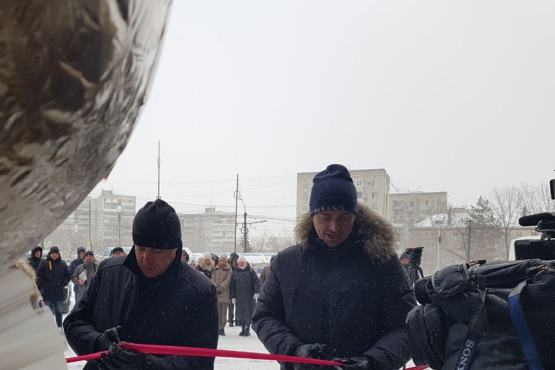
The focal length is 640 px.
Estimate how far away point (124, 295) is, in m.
3.03
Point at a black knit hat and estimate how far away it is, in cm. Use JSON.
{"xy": [333, 191], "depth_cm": 319.9}
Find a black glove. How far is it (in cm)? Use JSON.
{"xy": [124, 363], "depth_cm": 272.7}
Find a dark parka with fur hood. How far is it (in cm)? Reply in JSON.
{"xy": [346, 327], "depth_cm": 315.8}
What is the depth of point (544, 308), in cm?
212.9
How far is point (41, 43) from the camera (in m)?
0.94
